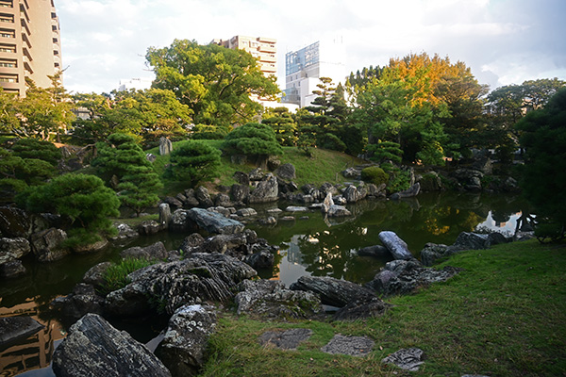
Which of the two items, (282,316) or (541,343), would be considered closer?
(541,343)

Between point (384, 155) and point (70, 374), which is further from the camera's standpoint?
point (384, 155)

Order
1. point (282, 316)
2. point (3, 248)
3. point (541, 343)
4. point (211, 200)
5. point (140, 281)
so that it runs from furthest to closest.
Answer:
1. point (211, 200)
2. point (3, 248)
3. point (140, 281)
4. point (282, 316)
5. point (541, 343)

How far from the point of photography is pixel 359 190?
19.3m

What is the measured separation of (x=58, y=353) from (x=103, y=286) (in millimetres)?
3374

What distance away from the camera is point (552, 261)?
5.19m

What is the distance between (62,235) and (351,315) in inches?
355

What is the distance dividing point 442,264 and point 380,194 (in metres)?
14.4

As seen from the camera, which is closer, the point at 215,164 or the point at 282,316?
the point at 282,316

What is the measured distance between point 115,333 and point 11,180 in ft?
35.4

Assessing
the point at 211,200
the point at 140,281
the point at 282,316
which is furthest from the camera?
the point at 211,200

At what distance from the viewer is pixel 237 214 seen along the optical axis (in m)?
14.4

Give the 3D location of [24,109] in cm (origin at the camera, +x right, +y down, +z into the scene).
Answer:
(-1733, -527, 2125)

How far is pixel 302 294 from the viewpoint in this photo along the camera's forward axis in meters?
5.40

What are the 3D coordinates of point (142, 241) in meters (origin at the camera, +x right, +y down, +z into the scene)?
(-4.72, 1.80, 10.70)

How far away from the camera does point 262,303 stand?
5203mm

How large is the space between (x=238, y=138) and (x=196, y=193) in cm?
594

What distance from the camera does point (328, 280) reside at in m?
5.70

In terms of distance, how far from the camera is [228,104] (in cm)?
2680

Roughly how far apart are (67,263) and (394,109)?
816 inches

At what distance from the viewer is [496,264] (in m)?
5.62

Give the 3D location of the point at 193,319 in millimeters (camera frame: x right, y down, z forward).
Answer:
(-1144, 1689, 4074)

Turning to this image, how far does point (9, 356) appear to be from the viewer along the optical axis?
4516mm
